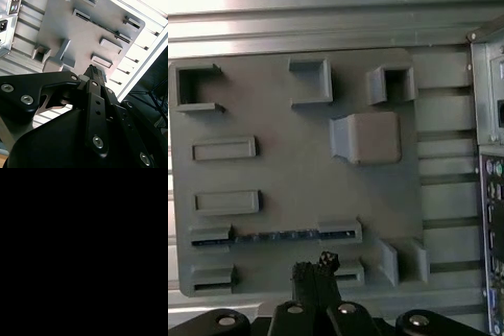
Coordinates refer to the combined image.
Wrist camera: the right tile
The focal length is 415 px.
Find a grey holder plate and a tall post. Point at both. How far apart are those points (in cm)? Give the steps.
Grey holder plate: pixel (279, 175), depth ≈ 36.6 cm
Tall post: pixel (366, 136), depth ≈ 22.9 cm
Difference in the image plane ≈ 6.5 cm
Depth difference = 36.6 - 22.9 = 13.7 cm
Total distance = √(difference in the image plane² + depth difference²) = √(6.5² + 13.7²) = 15.2 cm
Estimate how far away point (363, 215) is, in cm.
36.7
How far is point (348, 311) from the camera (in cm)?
11.5
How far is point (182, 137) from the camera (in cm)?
36.6
